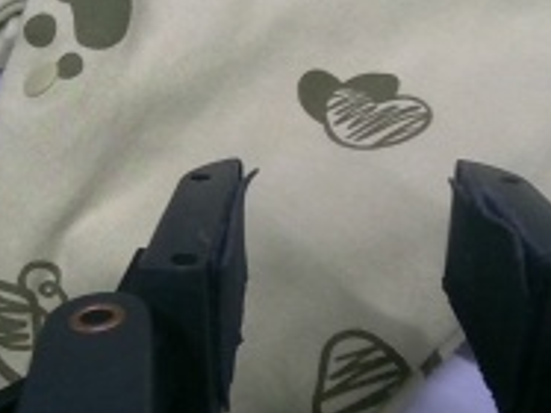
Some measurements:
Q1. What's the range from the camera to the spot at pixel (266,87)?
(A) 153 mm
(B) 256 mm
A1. A

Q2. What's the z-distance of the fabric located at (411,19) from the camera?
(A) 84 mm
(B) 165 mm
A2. B

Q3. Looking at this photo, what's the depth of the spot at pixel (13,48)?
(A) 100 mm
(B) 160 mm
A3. B

